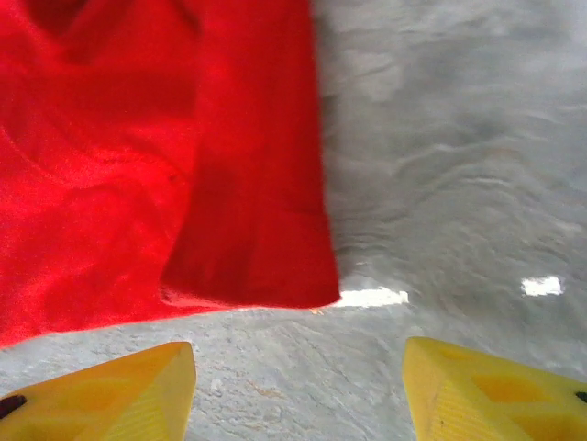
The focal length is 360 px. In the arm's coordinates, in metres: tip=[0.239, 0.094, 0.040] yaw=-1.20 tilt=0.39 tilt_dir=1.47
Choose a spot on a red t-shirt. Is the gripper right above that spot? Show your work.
Red t-shirt: pixel (138, 165)
Spot straight below the gripper: (327, 306)
Offset right in the image ≈ -0.062 m
Offset up in the image ≈ 0.045 m
Image right, in the arm's axes = (cos(yaw), sin(yaw)) = (cos(-1.20), sin(-1.20)) = (0.362, -0.932)
Image up, in the arm's axes = (-sin(yaw), cos(yaw)) = (0.932, 0.362)
Move = offset right * image right + offset up * image up = -0.062 * (0.362, -0.932) + 0.045 * (0.932, 0.362) = (0.019, 0.074) m
Goal = tip + move = (0.239, 0.094) + (0.019, 0.074) = (0.258, 0.168) m
Distance to move = sqrt(0.019^2 + 0.074^2) = 0.076 m
Lined up (within 0.02 m)? 0.076 >= 0.02, so no
